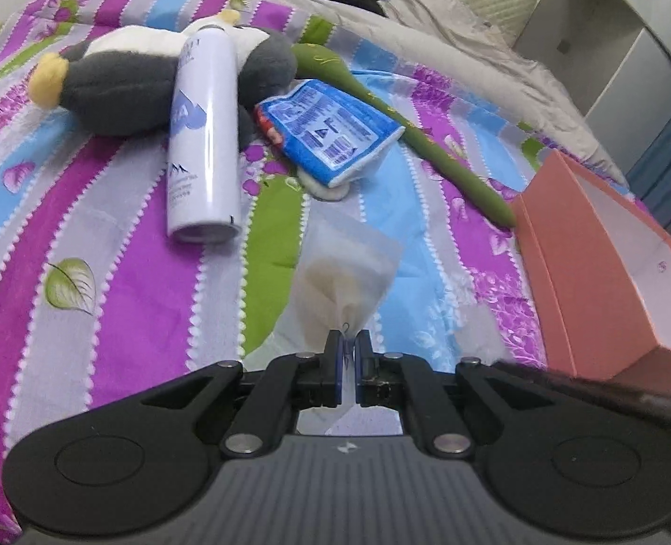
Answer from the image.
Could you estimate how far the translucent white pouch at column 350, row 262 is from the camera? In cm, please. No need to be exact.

15 cm

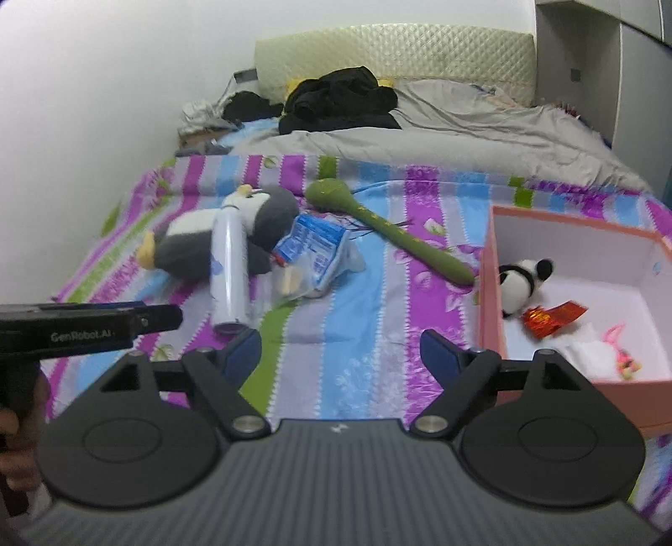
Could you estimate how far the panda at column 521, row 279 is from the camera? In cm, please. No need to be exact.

38 cm

